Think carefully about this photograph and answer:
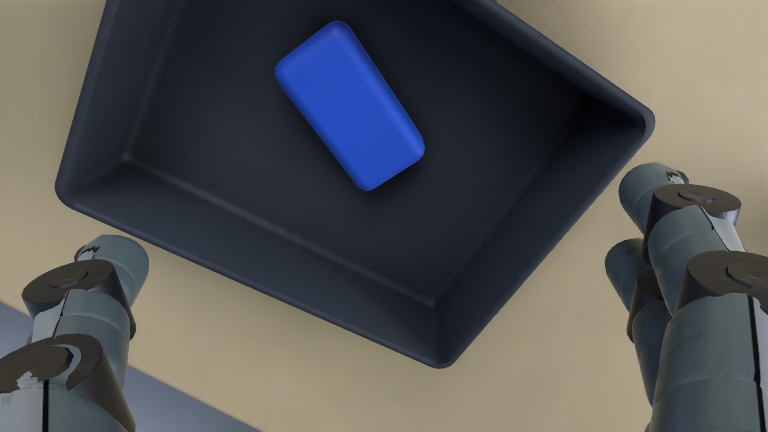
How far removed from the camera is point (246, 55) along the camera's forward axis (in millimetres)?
188

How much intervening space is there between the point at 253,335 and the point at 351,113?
153mm

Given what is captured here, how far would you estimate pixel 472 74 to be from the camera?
0.193 metres

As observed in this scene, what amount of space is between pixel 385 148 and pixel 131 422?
0.424ft

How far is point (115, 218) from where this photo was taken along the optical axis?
0.173m

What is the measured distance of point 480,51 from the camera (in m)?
0.189

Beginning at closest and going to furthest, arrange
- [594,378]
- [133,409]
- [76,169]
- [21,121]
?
1. [76,169]
2. [21,121]
3. [594,378]
4. [133,409]

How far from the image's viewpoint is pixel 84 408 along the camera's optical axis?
0.068 m

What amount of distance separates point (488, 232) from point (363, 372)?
12.1 cm

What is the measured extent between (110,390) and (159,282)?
0.182 meters

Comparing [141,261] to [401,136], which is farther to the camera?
[401,136]

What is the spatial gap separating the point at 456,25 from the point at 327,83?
0.196ft

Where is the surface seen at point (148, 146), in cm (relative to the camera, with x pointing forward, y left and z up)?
(20.5, 10.8, 3.2)

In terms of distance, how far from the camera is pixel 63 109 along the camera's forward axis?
7.96 inches

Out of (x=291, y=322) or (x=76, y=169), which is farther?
(x=291, y=322)

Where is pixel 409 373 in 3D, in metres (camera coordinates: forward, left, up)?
(0.277, -0.016, -0.098)

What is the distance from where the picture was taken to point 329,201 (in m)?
0.219

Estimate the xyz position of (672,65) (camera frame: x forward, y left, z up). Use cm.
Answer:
(19.7, -12.7, 6.6)

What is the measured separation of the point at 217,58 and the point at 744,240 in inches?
10.95

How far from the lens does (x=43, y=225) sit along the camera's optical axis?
228 millimetres

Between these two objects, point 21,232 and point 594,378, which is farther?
point 594,378

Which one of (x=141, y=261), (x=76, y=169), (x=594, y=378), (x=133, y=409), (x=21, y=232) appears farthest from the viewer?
(x=133, y=409)

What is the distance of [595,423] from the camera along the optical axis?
29.9 centimetres
